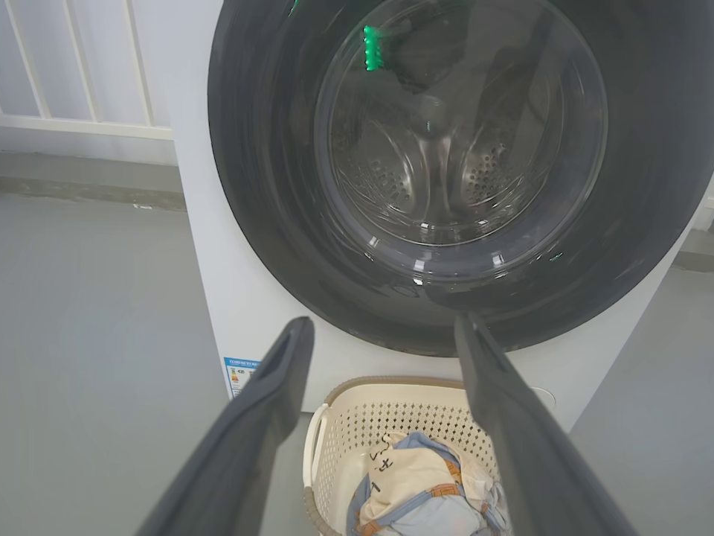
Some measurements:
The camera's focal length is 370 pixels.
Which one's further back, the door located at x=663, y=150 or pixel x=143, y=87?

pixel x=143, y=87

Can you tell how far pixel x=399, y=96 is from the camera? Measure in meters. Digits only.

0.372

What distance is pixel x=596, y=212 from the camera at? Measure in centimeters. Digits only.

35.4

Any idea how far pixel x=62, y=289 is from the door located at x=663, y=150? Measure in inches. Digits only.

44.0

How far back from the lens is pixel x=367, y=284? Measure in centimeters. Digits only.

42.8

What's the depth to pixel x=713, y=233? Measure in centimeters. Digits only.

121.4

